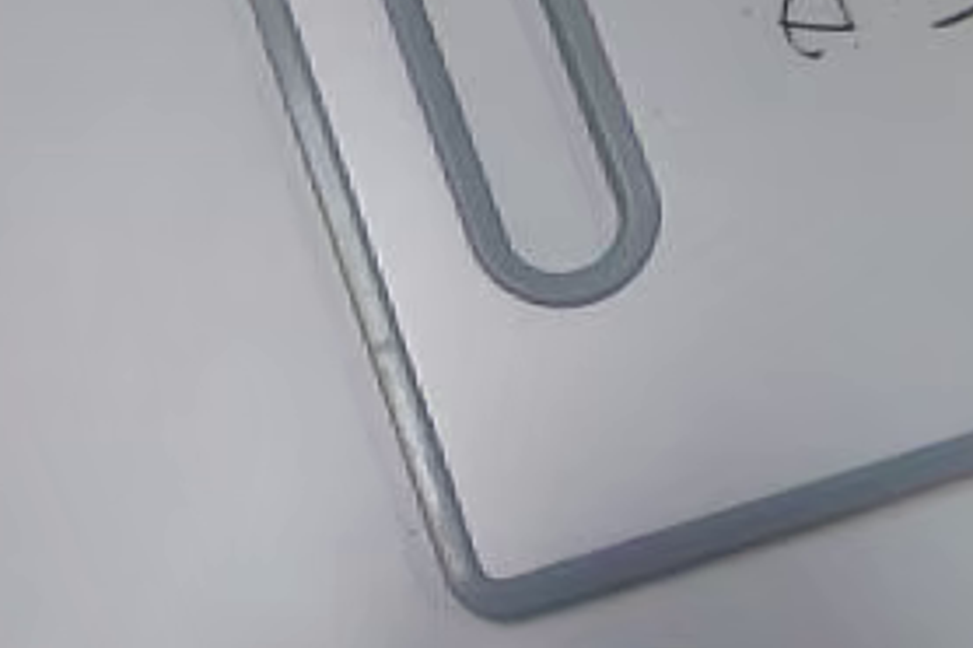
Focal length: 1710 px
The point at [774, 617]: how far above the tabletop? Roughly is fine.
approx. 0 cm
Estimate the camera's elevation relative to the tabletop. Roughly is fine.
approx. 37 cm
